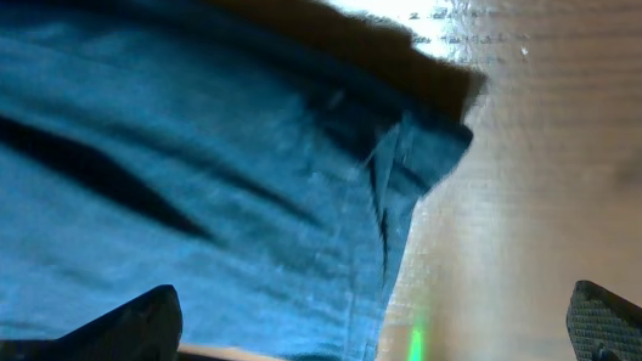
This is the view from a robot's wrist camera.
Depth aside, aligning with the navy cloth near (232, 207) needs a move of 0.05 metres to the left and 0.00 metres up.
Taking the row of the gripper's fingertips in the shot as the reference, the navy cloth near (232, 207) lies above it.
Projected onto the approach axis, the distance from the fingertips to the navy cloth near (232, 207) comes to 0.04 metres.
